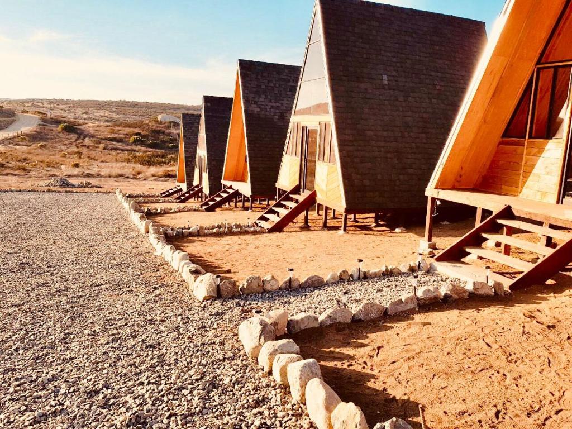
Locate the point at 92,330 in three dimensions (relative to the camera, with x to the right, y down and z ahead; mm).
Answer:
(-2597, 1555, 5789)

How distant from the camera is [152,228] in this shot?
41.0 feet

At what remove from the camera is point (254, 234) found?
13.0 meters

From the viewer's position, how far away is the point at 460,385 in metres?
4.16

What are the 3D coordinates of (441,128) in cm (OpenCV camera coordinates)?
(473, -261, 1313)

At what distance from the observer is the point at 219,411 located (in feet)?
13.0

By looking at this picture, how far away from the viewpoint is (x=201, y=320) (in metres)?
6.05

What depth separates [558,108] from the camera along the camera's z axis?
8.54 metres

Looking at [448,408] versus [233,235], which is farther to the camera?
[233,235]

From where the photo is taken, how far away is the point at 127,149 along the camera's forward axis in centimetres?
5388

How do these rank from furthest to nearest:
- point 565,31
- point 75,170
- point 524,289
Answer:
1. point 75,170
2. point 565,31
3. point 524,289

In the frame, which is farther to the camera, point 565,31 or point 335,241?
point 335,241

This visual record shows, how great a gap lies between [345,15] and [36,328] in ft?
37.1

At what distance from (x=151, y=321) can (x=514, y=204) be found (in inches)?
255

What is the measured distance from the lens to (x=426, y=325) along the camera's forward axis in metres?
5.50

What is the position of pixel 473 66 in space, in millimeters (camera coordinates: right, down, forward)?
(6265, -4943, 14383)

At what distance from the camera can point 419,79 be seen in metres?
13.2

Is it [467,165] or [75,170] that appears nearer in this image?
[467,165]

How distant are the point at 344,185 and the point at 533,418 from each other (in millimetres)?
8586

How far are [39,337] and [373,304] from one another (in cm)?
440

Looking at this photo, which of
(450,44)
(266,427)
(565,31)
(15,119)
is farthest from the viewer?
(15,119)

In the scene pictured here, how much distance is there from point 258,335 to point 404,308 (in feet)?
7.42

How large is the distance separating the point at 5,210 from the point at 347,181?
47.4 ft
